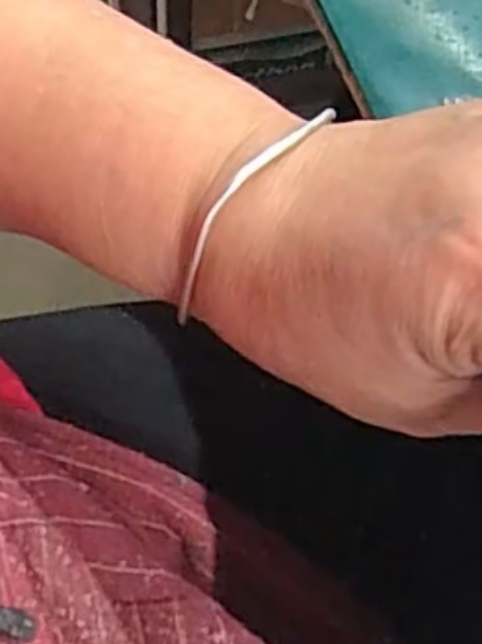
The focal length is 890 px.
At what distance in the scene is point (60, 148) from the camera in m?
0.22

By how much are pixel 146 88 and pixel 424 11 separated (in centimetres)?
11.4

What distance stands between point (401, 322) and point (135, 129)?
3.28 inches

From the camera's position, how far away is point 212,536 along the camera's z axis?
317 mm

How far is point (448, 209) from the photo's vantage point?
17.7 centimetres

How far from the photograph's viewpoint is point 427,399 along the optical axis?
200mm

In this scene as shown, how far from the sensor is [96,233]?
0.23 meters

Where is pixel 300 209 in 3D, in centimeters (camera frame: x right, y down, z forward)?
(1.4, -2.6, 20.4)

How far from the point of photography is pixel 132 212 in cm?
22.0

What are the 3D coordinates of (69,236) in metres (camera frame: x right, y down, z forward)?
(-0.045, -0.023, 0.235)

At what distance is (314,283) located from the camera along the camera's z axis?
19.3cm

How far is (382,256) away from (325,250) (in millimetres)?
14

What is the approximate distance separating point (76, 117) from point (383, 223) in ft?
0.28

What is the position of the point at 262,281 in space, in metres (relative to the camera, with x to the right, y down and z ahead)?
(0.005, -0.010, 0.204)

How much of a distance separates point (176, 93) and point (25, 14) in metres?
0.05

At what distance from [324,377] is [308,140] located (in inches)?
2.37

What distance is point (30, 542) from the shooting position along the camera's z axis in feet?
0.84

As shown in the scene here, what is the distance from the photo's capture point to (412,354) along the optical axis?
18.9 centimetres
